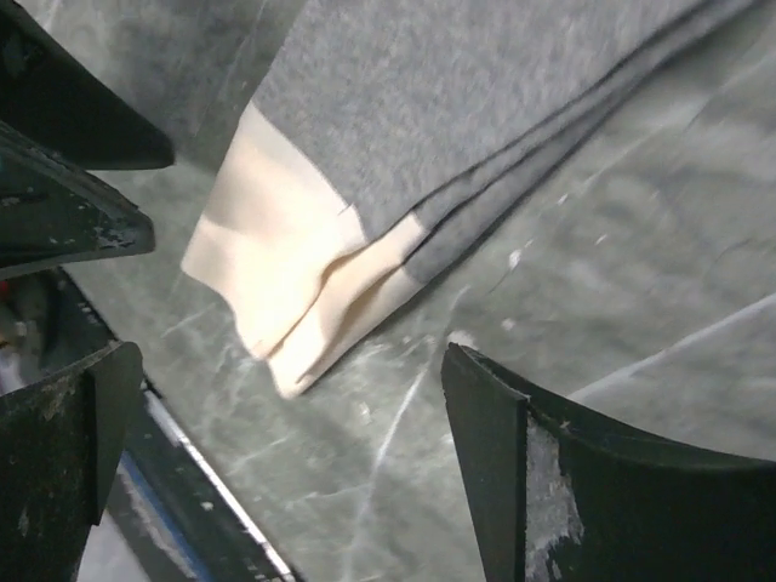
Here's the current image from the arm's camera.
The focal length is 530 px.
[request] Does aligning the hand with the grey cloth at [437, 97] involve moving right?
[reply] Yes.
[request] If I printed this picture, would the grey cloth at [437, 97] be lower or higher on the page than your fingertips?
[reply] Higher.
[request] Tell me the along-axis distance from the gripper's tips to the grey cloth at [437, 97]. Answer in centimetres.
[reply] 4.1 centimetres.
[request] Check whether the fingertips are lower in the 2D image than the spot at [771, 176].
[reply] Yes.
